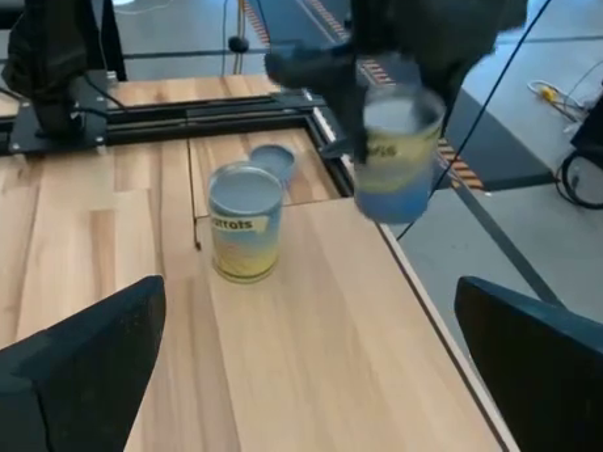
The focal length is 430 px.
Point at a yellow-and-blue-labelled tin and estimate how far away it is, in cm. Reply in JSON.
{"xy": [399, 153], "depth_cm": 33.3}
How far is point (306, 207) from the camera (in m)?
0.503
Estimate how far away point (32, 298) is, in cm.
44.1
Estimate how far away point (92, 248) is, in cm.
49.1
